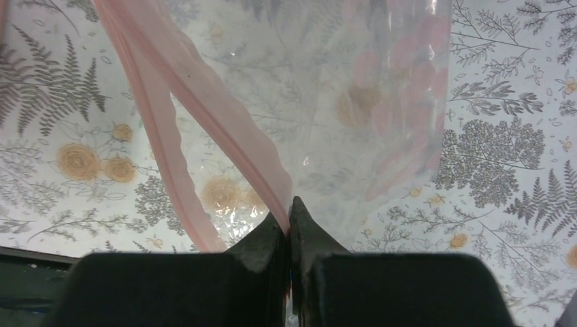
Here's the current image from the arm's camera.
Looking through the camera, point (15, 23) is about 0.257 m away.
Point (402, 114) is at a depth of 0.307 m.
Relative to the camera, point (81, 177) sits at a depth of 0.302 m.
